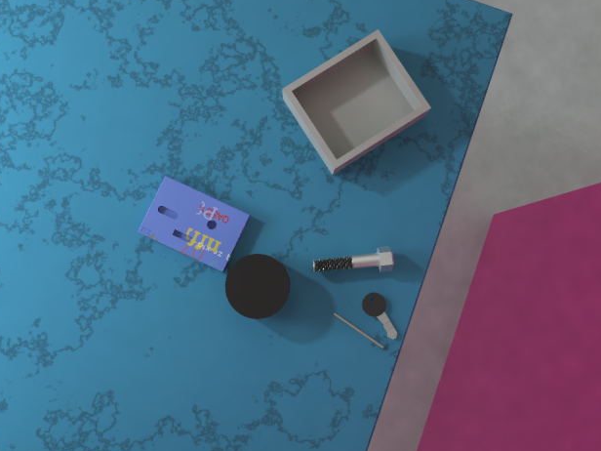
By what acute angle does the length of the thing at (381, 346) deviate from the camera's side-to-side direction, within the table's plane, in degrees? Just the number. 34
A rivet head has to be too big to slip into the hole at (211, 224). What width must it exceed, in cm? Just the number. 0.8
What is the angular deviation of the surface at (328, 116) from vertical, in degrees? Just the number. 90
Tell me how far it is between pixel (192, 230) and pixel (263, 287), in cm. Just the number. 8.1
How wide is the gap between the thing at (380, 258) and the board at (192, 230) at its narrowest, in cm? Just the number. 6.6
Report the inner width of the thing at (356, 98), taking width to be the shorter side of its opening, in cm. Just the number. 7.0
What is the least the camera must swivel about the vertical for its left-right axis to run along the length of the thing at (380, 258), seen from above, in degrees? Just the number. 6
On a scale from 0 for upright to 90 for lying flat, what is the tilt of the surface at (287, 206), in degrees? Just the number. 90
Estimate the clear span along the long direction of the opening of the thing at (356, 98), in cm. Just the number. 8.6
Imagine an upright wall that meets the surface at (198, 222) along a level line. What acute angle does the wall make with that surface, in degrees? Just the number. 90
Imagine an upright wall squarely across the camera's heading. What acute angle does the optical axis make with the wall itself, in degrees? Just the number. 5
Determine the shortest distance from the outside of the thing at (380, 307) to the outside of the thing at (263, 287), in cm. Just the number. 6.4
